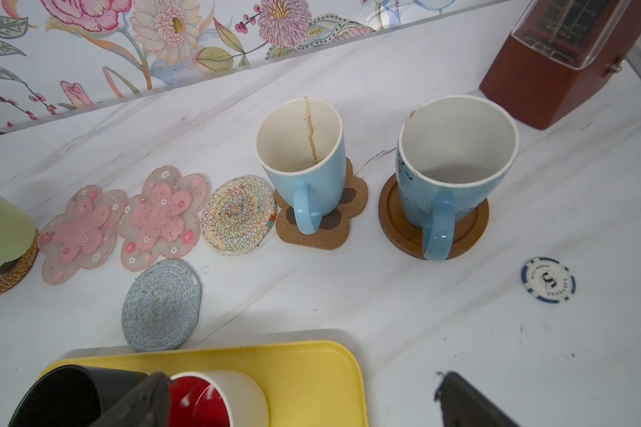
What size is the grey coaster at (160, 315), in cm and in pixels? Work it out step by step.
Actual span ≈ 10.3 cm
Edges: (161, 261), (161, 350)
Apparent span = 350 - 261 = 89 px
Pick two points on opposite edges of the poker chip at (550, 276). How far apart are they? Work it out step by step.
Actual span ≈ 3.9 cm
Edges: (536, 297), (560, 263)
Apparent span = √((560 - 536)² + (297 - 263)²) = 42 px
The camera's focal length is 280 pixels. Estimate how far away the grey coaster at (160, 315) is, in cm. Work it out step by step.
Depth = focal length · actual span / apparent span = 280 · 10.3 / 89 = 32.4 cm
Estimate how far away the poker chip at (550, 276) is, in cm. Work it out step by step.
Depth = focal length · actual span / apparent span = 280 · 3.9 / 42 = 26.0 cm
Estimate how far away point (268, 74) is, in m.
0.461
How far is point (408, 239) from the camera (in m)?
0.291
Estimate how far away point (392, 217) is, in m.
0.305
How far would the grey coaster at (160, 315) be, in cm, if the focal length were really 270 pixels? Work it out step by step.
Depth = focal length · actual span / apparent span = 270 · 10.3 / 89 = 31.2 cm
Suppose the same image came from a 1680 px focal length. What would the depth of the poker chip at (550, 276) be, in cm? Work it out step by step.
Depth = focal length · actual span / apparent span = 1680 · 3.9 / 42 = 156.0 cm
